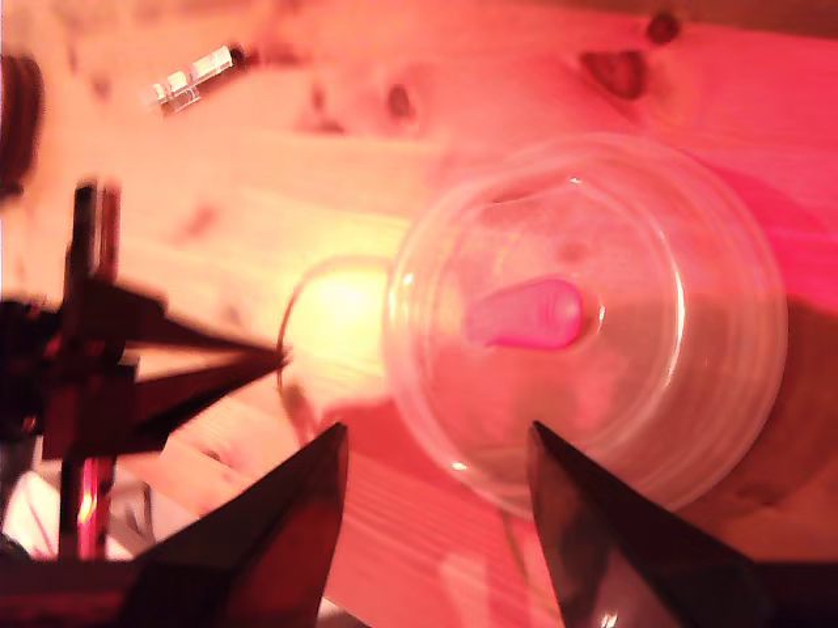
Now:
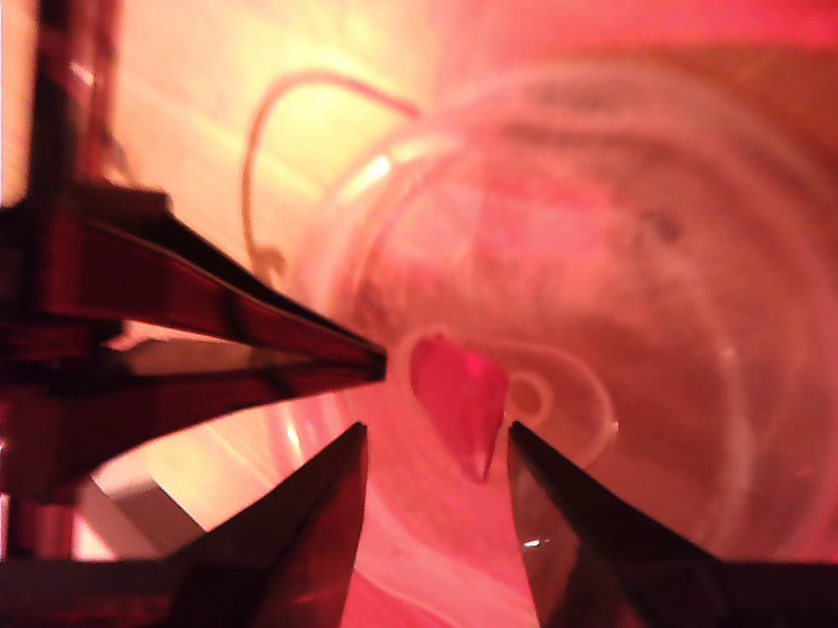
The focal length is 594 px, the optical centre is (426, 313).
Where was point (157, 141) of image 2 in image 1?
[259, 297]
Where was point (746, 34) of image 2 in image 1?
[590, 143]
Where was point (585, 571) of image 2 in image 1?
on the gripper
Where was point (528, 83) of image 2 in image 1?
[483, 198]
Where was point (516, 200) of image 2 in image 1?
[490, 263]
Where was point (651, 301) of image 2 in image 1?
[581, 296]
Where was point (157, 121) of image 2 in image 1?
[258, 284]
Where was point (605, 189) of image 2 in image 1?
[539, 241]
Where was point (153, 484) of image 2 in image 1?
hidden
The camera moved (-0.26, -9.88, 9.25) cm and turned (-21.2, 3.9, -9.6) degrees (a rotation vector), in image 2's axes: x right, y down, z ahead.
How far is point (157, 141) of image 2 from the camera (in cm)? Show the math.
Same point in image 1: (259, 297)
Lens distortion: small
With the camera's turn undone = (259, 297) rotated by (21.2, -3.9, 9.6) degrees = (222, 26)
Parallax in y = 26 - 141 = -115 px
Pixels from centre = 26 - 313 = -287 px
Depth = (focal length * move down - pixels from centre * move ahead) / parallax = (594 * (-9.88) - (-287) * 9.25) / (-115) = (-5868.72 - (-2654.75)) / (-115) = -3213.97 / (-115) = 27.9 cm
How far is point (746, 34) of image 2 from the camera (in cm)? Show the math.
Same point in image 1: (590, 143)
Lens distortion: small
With the camera's turn undone = (590, 143) rotated by (21.2, -3.9, 9.6) degrees = (625, -94)
Parallax in y = -94 - 34 = -128 px
Pixels from centre = -94 - 313 = -407 px
Depth = (focal length * move down - pixels from centre * move ahead) / parallax = (594 * (-9.88) - (-407) * 9.25) / (-128) = (-5868.72 - (-3764.75)) / (-128) = -2103.97 / (-128) = 16.4 cm
